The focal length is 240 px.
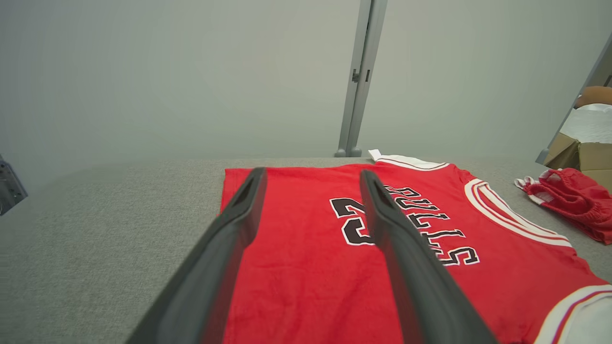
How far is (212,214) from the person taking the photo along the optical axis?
0.275 metres

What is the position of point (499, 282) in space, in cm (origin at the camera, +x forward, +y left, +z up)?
(21.8, -18.6, -11.1)

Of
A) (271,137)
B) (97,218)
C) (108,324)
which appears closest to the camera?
(108,324)

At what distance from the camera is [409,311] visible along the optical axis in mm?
62

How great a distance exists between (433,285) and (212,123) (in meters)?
0.620

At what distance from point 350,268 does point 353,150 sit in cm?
58.8

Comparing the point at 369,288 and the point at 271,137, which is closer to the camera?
the point at 369,288

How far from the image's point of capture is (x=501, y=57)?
70.1 cm

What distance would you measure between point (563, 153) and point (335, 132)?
1083 mm

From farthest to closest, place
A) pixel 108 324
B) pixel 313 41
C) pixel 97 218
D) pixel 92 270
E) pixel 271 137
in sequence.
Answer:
pixel 271 137, pixel 313 41, pixel 97 218, pixel 92 270, pixel 108 324

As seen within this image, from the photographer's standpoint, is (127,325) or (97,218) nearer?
(127,325)

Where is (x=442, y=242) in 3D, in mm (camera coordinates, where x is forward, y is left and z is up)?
(258, -151, -84)

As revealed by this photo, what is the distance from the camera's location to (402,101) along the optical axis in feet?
2.394

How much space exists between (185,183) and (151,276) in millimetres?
148

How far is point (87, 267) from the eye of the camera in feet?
0.668

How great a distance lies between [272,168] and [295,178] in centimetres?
3.9

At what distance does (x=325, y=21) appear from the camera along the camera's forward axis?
1.854 ft

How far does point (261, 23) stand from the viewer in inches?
20.52

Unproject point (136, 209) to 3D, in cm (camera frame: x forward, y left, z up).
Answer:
(27.2, 20.0, -5.1)

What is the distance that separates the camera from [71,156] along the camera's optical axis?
1.738ft

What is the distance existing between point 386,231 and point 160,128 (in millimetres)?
621

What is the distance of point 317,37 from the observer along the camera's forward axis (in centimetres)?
57.9

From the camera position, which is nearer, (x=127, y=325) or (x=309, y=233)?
(x=127, y=325)
